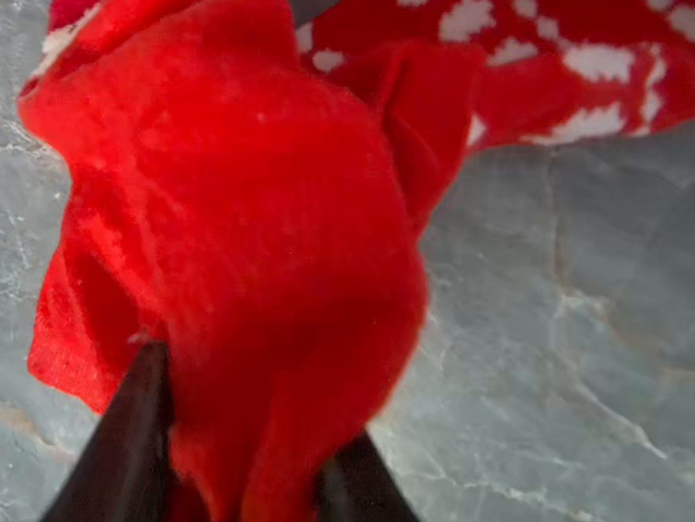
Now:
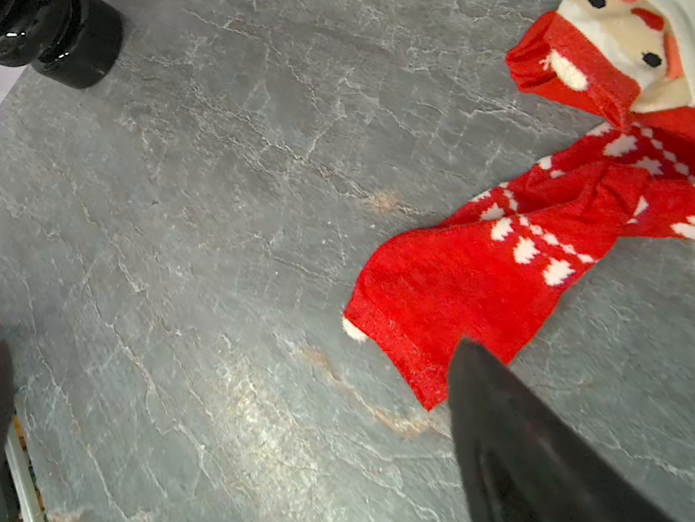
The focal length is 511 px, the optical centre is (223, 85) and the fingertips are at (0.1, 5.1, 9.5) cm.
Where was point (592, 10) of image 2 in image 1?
out of view
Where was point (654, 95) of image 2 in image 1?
out of view
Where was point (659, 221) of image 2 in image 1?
[503, 138]
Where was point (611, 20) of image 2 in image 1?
out of view
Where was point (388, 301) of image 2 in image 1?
[84, 337]
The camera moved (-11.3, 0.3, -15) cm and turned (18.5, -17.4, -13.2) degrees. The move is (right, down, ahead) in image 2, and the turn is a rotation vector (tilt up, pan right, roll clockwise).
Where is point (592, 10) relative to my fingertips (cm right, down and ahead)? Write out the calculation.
Match in image 1: out of view, so can't triangulate
Estimated depth ≈ 26.2 cm
Right of the camera ≈ 19.0 cm
Down from the camera ≈ -3.6 cm
From the fingertips = (right, down, depth) − fingertips = (19.0, -3.6, 26.2) − (0.1, 5.1, 9.5) = (18.9, -8.7, 16.7) cm
Would closing now pinch that exact spot? no
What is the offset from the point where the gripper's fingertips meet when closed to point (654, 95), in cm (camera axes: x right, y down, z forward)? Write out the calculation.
Match in image 1: out of view, so can't triangulate
Estimated depth ≈ 24.3 cm
Right of the camera = (x − centre x) × depth / focal length = (654 − 223) × 24.3 / 511 = 20.5 cm
Down from the camera = (y − centre y) × depth / focal length = (95 − 85) × 24.3 / 511 = 0.5 cm
From the fingertips = (right, down, depth) − fingertips = (20.5, 0.5, 24.3) − (0.1, 5.1, 9.5) = (20.4, -4.6, 14.8) cm
Would closing now pinch that exact spot? no
